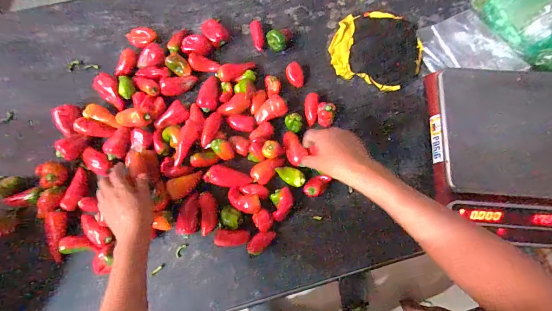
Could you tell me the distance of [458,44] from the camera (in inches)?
26.46

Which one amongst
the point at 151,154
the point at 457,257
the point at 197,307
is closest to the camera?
the point at 457,257

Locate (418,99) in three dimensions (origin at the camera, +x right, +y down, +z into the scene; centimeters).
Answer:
(28.7, -11.3, 61.3)

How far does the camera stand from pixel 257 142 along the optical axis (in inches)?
22.94

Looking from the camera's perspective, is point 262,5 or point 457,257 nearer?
point 457,257

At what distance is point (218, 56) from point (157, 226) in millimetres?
368

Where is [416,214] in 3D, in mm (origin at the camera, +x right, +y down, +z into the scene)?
(176, 74, 381)

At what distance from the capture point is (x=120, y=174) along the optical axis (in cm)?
51.4

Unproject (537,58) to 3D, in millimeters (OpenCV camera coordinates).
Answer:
(545, -201, 631)

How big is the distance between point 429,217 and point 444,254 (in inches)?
1.78

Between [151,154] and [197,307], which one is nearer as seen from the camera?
[197,307]

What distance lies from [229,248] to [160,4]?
21.33 inches

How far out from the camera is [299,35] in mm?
692

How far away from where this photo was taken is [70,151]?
57.7 centimetres

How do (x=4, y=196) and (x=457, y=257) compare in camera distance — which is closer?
(x=457, y=257)

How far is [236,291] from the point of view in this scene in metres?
0.54

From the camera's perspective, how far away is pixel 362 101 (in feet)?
2.16

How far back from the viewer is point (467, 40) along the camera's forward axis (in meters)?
0.67

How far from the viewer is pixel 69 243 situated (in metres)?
0.54

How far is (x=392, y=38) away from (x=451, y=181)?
355 millimetres

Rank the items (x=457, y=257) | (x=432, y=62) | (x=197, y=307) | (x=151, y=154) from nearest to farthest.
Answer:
(x=457, y=257)
(x=197, y=307)
(x=151, y=154)
(x=432, y=62)

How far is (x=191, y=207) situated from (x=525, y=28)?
76.9 cm

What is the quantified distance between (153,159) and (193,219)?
0.473ft
